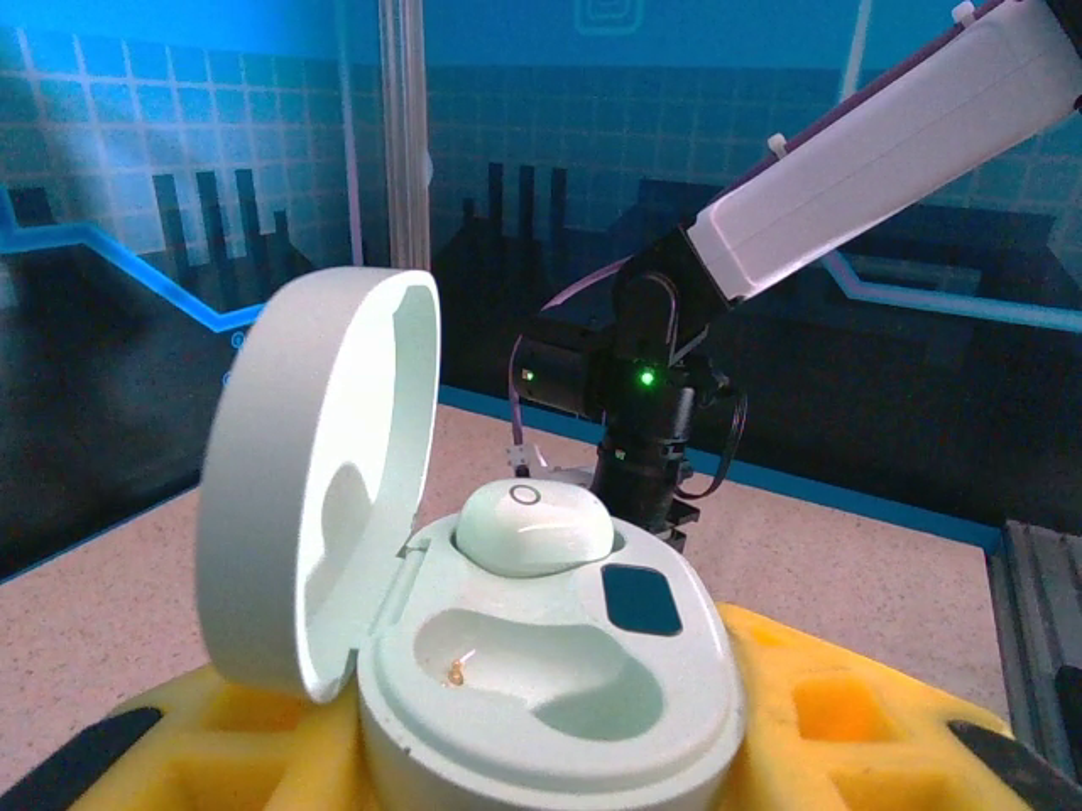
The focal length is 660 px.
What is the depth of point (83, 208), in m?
0.539
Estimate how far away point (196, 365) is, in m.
0.662
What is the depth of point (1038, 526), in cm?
63.7
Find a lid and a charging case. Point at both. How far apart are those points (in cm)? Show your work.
Lid: at (288, 625), depth: about 6.0 cm
Charging case: at (577, 688), depth: about 7.6 cm
Gap in the image plane: about 3.0 cm
Depth gap = 7.6 - 6.0 = 1.6 cm
Straight-line distance = sqrt(gap in the image plane^2 + depth gap^2) = sqrt(3.0^2 + 1.6^2) = 3.4 cm
